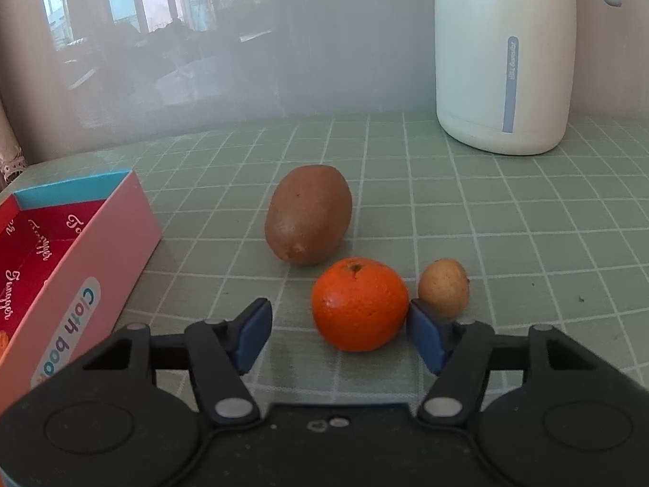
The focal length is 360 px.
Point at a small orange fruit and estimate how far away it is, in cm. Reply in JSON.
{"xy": [360, 299], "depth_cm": 12.8}
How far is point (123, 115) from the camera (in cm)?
42.6
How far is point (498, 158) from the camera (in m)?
0.26
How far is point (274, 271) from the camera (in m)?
0.20
